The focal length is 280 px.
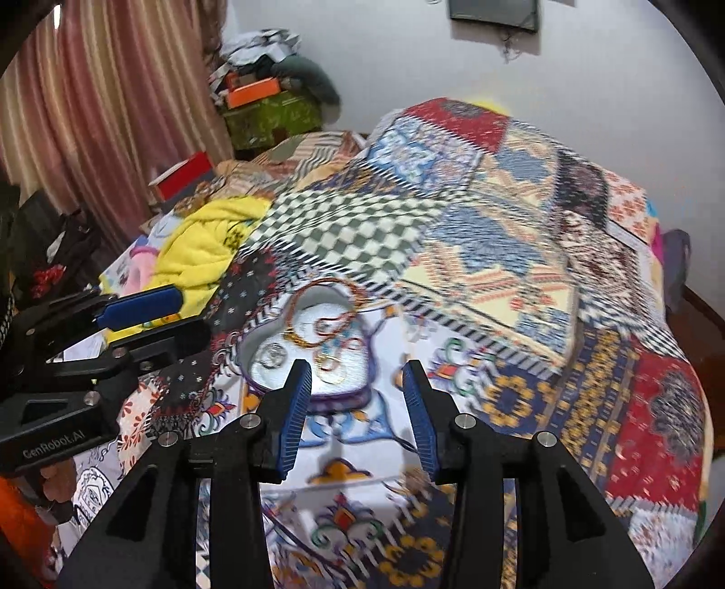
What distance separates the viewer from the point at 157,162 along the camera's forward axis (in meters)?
1.236

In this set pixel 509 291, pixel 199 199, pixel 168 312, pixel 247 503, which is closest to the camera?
pixel 247 503

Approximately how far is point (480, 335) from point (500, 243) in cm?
11.0

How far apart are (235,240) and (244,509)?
1.545 ft

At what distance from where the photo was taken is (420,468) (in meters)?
0.166

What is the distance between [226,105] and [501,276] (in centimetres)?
167.7

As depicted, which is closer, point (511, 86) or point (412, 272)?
point (412, 272)

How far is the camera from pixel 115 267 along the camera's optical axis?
69.5cm

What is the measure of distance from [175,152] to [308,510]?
189.5cm

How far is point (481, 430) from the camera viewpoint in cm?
7.2

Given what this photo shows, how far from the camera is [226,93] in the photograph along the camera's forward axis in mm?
1137

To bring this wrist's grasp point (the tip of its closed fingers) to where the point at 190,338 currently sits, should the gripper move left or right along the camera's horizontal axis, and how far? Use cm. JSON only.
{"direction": "left", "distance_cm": 7.7}

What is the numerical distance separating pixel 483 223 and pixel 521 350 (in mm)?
165

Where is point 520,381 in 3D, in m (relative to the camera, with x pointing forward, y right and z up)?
(0.186, 0.132, -0.064)

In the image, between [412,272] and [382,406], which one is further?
[412,272]

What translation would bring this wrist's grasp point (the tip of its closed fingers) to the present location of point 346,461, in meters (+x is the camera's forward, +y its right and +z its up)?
(0.042, -0.006, -0.075)

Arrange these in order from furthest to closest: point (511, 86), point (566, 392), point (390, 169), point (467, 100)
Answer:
point (467, 100)
point (511, 86)
point (390, 169)
point (566, 392)

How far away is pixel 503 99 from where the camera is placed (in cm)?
90.9

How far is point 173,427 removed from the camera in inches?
8.39

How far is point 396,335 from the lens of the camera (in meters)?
0.231

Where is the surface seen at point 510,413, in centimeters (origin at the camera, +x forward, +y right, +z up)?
(18.1, 12.3, -8.9)

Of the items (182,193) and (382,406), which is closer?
(382,406)

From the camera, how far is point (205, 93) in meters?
1.186

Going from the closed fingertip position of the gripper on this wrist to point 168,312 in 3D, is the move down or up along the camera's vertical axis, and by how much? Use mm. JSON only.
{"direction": "up", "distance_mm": 29}

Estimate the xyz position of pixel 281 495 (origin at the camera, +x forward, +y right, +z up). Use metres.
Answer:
(0.150, -0.048, -0.132)

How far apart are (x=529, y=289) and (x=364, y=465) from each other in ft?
0.670

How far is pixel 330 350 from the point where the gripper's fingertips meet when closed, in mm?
77
